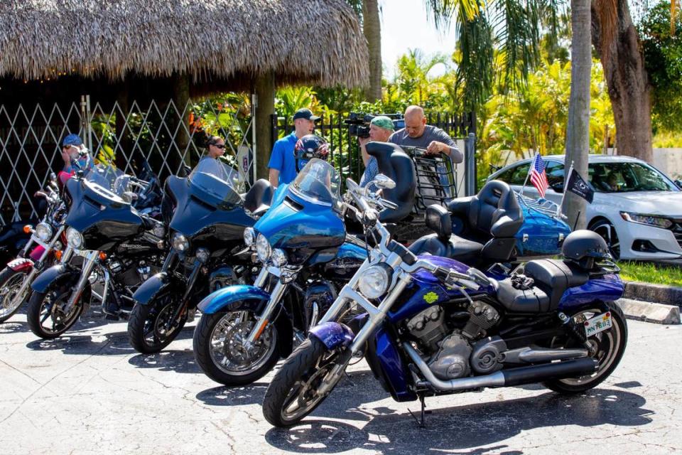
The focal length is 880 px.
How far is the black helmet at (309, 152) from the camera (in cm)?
610.5
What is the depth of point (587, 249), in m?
5.484
